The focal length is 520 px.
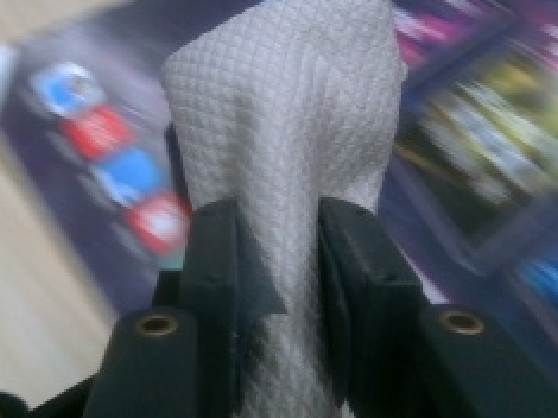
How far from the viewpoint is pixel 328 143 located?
9.9 cm

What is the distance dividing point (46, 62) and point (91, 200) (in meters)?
0.04

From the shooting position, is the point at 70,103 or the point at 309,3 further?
the point at 70,103

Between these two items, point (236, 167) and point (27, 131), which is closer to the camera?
point (236, 167)

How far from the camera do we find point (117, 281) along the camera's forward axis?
0.11 metres

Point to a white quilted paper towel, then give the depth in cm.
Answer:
(286, 136), 9.0 cm

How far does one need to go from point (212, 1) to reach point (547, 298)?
4.53 inches

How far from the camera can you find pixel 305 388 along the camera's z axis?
7.9 cm

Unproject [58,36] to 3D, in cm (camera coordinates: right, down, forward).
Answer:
(-6.0, -4.7, 13.4)

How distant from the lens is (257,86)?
0.09 metres

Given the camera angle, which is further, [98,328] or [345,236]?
[98,328]

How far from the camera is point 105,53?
0.441ft

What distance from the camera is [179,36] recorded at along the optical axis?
0.460ft

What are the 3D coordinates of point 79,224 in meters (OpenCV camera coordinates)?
(-0.045, 0.003, 0.113)

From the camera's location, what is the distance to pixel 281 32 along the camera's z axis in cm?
9.7

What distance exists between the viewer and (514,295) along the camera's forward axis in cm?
11.9

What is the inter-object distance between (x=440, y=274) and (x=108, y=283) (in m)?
0.07
